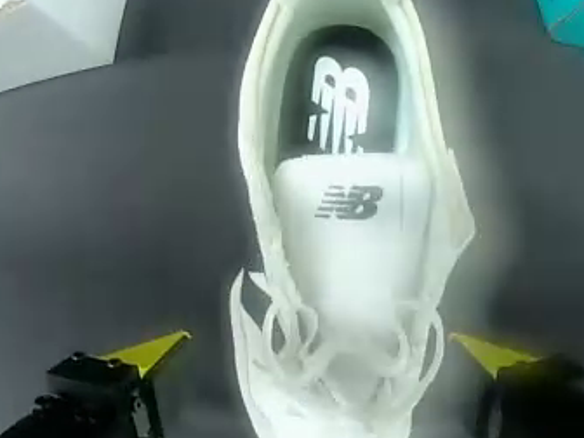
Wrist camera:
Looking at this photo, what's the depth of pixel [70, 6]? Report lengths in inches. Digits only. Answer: 6.5
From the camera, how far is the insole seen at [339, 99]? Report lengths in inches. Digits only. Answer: 6.9
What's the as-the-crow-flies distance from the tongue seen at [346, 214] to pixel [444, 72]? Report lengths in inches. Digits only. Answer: 5.8
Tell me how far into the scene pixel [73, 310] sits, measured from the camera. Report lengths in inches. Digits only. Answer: 9.4
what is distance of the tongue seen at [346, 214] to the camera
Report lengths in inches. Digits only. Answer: 5.0
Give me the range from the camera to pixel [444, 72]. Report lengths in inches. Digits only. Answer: 8.2
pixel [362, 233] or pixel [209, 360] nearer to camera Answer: pixel [362, 233]
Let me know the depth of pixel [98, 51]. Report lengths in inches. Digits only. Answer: 8.3
